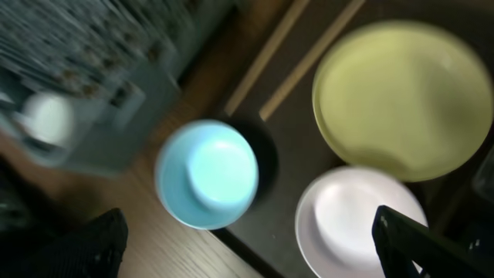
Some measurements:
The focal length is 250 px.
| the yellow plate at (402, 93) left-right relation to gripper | Right |
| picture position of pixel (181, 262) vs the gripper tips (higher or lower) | Lower |
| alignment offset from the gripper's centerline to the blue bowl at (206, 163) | 2.0 inches to the left; 3.8 inches down |
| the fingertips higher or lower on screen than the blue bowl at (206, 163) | Lower |
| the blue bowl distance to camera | 13.0 inches |
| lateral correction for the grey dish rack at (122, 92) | Left |
